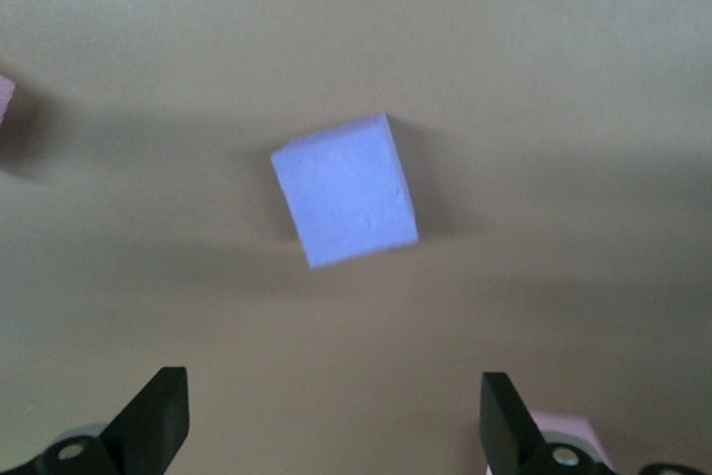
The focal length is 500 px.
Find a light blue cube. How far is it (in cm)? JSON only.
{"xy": [341, 176], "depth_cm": 24.2}
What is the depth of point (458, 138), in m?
0.294
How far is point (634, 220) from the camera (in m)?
0.302
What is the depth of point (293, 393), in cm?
35.0
